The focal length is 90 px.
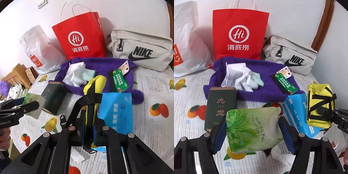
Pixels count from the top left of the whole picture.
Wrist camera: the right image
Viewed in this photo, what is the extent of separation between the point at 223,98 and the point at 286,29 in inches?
21.65

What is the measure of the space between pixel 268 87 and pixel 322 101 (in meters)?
0.220

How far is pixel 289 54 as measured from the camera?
1.388ft

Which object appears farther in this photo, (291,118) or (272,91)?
(272,91)

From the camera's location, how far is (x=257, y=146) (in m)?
0.087

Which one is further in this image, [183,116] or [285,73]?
[285,73]

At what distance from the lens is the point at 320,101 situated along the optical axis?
0.162 m

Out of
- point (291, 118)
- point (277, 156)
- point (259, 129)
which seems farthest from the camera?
point (291, 118)

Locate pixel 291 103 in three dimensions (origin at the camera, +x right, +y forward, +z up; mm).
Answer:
(96, 260, -50)

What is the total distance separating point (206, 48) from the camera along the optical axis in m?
0.311

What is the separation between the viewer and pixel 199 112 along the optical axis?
0.214 meters

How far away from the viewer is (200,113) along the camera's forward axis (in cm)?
21.2

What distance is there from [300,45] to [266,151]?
0.508 metres

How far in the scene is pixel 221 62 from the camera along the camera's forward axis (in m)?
0.345

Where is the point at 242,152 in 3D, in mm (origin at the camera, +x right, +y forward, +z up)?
(-22, 85, -81)

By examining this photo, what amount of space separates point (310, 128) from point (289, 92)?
17.2cm

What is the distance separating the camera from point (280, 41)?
40.6 centimetres
